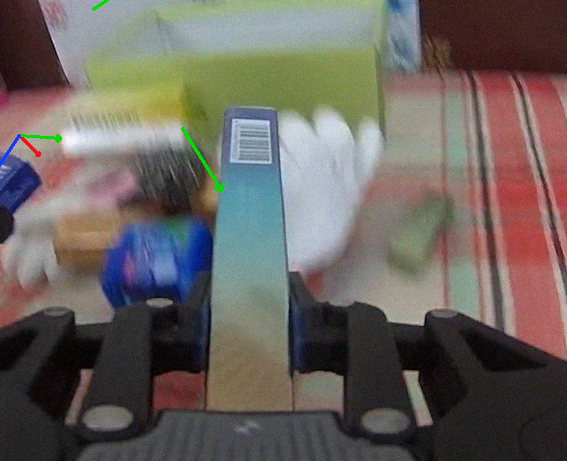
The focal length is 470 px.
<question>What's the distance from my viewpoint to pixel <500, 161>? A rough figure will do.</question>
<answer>365mm</answer>
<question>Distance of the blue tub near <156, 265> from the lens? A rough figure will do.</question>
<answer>258mm</answer>
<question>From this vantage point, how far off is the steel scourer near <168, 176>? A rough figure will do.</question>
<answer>321mm</answer>
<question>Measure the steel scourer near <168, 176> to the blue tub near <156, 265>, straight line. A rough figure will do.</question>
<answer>86mm</answer>
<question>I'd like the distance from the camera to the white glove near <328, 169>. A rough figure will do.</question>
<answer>297mm</answer>
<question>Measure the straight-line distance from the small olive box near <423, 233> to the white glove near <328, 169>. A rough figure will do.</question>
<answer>75mm</answer>
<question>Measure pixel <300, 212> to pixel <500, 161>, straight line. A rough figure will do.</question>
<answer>199mm</answer>
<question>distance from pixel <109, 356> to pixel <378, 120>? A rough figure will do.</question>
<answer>347mm</answer>
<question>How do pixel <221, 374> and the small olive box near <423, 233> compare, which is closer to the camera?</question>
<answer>pixel <221, 374></answer>
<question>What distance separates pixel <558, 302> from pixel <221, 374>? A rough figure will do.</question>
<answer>252mm</answer>
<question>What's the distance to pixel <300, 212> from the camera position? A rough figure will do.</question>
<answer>276mm</answer>
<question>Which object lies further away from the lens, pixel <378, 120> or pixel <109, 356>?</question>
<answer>pixel <378, 120></answer>
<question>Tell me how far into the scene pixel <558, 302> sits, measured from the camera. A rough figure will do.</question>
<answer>263mm</answer>
